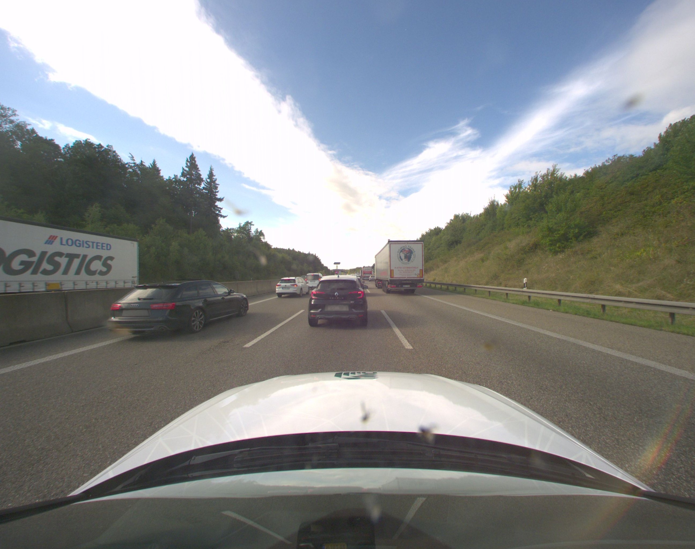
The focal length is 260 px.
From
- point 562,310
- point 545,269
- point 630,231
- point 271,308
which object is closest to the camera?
point 562,310

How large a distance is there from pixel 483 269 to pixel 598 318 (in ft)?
71.1

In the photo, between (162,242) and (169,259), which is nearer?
(169,259)

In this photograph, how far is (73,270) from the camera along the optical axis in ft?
44.5

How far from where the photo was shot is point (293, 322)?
8601mm

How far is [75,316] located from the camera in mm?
7587

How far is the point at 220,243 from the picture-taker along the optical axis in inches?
2782

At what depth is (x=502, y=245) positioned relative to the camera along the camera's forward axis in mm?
34154

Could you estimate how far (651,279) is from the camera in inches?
455

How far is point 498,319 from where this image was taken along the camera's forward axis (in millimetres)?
8705

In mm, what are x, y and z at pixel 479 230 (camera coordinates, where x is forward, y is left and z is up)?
(48893, -23835, 7782)

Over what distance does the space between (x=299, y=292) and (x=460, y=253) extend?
1456 inches

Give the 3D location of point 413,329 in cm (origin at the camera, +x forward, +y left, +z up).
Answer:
(735, -172, -157)

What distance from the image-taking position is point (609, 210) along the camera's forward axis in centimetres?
2036

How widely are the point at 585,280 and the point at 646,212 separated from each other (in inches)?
317

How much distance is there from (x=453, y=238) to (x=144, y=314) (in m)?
56.3

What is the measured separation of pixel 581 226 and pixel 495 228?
81.4 feet

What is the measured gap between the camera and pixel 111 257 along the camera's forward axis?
51.1 feet

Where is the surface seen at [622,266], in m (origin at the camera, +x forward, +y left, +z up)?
(13.61, -14.14, 0.34)

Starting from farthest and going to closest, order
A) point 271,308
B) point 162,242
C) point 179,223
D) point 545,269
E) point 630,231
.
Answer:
1. point 179,223
2. point 162,242
3. point 545,269
4. point 630,231
5. point 271,308

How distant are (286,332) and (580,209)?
77.9ft

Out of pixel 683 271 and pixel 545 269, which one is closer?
pixel 683 271

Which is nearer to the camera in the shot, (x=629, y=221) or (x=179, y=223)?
(x=629, y=221)
